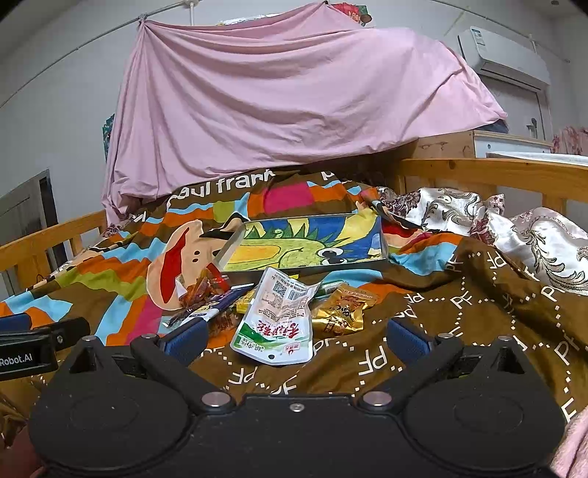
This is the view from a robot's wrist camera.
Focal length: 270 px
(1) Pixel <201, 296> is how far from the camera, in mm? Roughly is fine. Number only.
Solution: 489
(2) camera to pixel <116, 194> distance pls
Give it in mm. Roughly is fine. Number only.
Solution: 860
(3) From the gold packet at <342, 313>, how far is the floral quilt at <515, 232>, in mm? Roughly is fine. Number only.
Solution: 272
